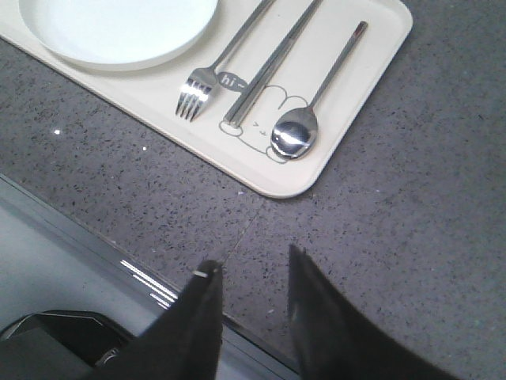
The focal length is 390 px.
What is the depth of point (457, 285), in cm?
28.9
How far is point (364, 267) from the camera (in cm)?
29.1
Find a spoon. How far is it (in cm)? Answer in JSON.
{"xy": [294, 134], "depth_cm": 33.1}
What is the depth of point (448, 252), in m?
0.300
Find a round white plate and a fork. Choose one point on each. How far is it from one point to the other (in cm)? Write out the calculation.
Round white plate: pixel (103, 35), depth ≈ 36.4 cm
Fork: pixel (202, 79), depth ≈ 33.8 cm
Offset across the image ≈ 10.6 cm
Depth offset = 36.4 - 33.8 = 2.6 cm
Distance = √(offset across the image² + depth offset²) = √(10.6² + 2.6²) = 10.9 cm
